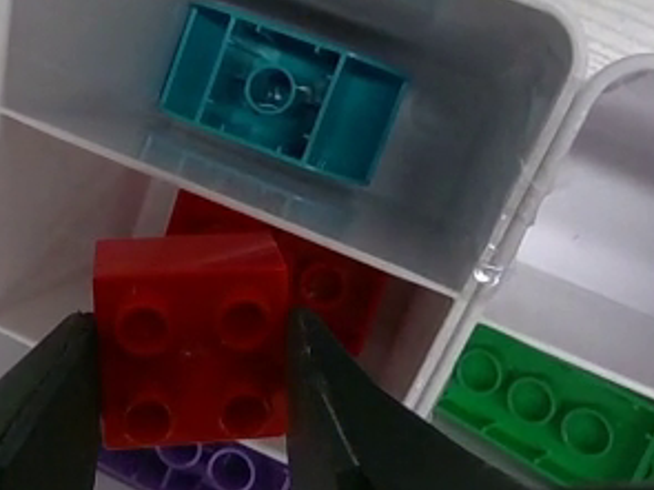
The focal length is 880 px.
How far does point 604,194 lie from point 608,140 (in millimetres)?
16

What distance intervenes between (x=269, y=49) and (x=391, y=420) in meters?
0.149

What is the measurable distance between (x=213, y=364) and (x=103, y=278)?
0.024 m

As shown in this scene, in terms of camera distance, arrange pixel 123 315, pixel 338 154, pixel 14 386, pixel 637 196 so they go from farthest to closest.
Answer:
pixel 637 196
pixel 338 154
pixel 123 315
pixel 14 386

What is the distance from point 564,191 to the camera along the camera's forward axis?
0.851 feet

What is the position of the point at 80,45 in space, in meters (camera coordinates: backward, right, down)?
(-0.182, -0.053, -0.043)

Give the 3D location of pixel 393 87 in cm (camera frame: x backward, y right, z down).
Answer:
(-23.4, 1.7, -4.2)

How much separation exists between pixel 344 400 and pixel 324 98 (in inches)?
5.12

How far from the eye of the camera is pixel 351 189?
0.788 ft

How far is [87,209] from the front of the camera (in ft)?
0.740

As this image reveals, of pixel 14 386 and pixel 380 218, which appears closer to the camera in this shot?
pixel 14 386

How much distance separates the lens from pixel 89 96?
0.198 m

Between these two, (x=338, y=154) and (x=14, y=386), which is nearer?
(x=14, y=386)

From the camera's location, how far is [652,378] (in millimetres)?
167

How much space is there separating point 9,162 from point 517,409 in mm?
150

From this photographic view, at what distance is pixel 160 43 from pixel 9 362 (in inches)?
3.60

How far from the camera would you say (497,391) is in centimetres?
24.9

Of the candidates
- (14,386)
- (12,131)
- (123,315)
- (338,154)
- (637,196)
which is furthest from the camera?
(637,196)

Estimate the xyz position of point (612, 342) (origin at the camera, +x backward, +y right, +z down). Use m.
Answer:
(-0.186, 0.058, 0.020)

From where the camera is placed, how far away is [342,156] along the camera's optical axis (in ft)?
0.776

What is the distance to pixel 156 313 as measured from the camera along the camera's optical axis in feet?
0.466

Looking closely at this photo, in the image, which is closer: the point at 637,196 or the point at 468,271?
the point at 468,271

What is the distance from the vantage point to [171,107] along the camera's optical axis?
0.791 ft
